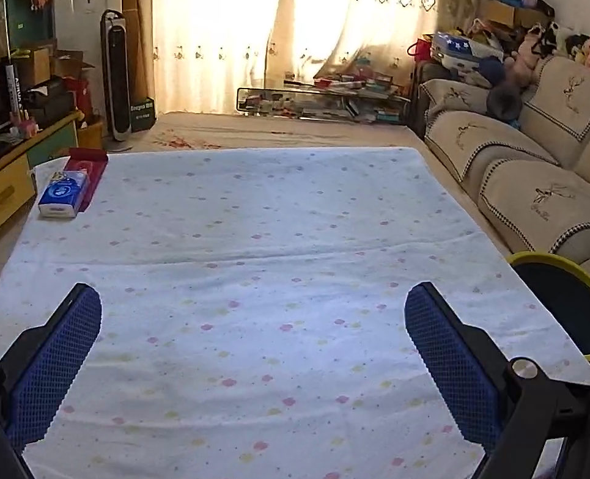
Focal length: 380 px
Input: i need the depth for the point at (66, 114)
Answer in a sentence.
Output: The range from the camera to the point at (66, 114) is 71.9in.
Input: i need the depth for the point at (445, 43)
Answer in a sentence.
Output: The range from the camera to the point at (445, 43) is 82.8in.
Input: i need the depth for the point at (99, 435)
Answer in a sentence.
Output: The range from the camera to the point at (99, 435) is 8.5in.
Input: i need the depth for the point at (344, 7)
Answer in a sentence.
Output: The range from the camera to the point at (344, 7) is 96.0in.
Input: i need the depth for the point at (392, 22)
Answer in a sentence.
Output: The range from the camera to the point at (392, 22) is 98.6in.
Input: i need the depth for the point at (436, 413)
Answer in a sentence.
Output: The range from the camera to the point at (436, 413) is 10.3in.
